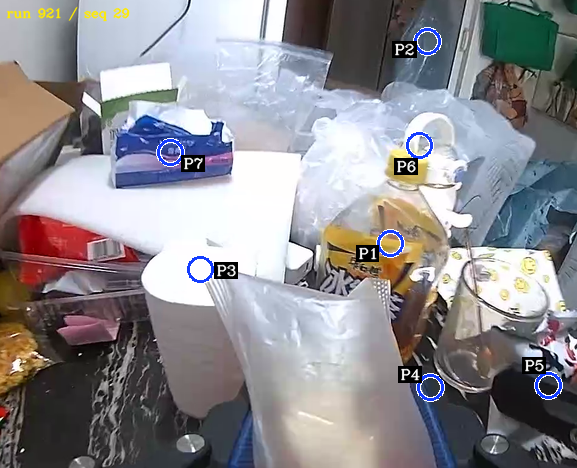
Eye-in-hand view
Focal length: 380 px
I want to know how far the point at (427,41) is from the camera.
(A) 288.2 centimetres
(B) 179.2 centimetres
(B) 179.2 centimetres
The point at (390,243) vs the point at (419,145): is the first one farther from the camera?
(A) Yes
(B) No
(B) No
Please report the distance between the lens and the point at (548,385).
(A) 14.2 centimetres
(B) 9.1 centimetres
(B) 9.1 centimetres
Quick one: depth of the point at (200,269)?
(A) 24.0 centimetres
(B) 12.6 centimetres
(A) 24.0 centimetres
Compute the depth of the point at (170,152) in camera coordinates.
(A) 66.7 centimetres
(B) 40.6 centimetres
(B) 40.6 centimetres
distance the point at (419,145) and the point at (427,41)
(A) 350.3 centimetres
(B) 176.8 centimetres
(B) 176.8 centimetres
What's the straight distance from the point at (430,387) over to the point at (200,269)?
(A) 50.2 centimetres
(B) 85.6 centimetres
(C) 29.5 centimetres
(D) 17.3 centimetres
(D) 17.3 centimetres
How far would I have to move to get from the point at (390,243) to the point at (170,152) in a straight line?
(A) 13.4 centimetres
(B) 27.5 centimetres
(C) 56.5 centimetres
(B) 27.5 centimetres
